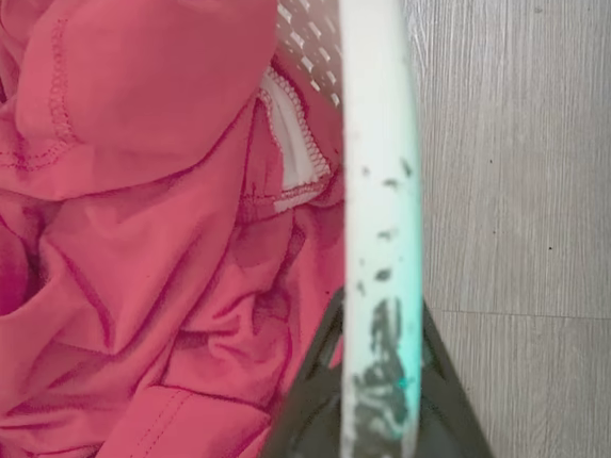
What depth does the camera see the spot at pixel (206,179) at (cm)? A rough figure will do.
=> Roughly 18 cm.
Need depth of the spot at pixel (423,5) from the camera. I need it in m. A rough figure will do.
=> Depth: 0.47 m.
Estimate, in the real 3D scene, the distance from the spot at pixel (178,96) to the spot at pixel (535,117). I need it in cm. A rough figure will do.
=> roughly 37 cm
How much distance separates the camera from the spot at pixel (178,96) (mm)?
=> Around 162 mm.
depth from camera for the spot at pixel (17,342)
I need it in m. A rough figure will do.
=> Estimated at 0.19 m.
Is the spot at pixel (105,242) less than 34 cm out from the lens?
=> yes
